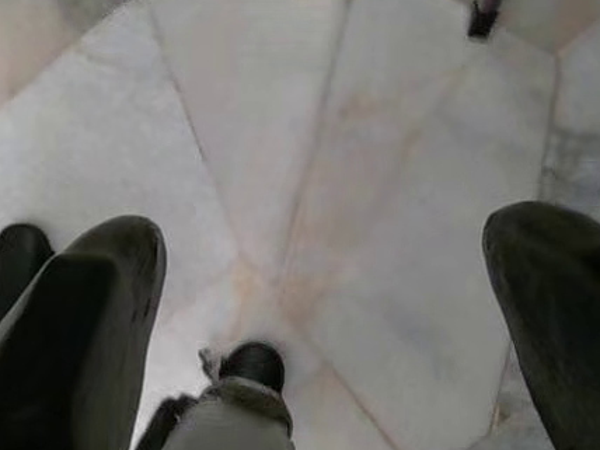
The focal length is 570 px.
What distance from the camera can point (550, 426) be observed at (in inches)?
3.39

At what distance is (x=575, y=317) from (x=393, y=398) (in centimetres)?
58.4

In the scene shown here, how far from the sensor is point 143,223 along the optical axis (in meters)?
0.098

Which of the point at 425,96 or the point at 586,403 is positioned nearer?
the point at 586,403

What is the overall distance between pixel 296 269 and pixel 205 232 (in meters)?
0.110

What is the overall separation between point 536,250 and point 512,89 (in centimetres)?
59.9

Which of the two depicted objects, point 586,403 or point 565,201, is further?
point 565,201

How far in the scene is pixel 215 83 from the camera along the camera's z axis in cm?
62.9

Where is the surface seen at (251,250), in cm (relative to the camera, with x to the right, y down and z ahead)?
(-5.5, 2.8, 62.8)

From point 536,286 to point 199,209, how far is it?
0.563 meters

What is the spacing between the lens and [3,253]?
0.612m

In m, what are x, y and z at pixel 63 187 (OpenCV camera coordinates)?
(-0.271, -0.044, 0.626)

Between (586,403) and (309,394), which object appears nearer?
(586,403)

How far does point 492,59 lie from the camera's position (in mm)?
635

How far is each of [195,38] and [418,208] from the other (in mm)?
312

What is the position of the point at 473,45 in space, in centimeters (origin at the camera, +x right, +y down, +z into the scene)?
(18.6, -19.5, 63.4)

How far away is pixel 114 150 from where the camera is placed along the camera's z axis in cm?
62.7

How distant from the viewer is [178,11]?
2.064ft

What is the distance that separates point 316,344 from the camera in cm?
62.8

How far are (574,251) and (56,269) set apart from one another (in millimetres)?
70

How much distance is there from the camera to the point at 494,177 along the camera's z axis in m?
0.633
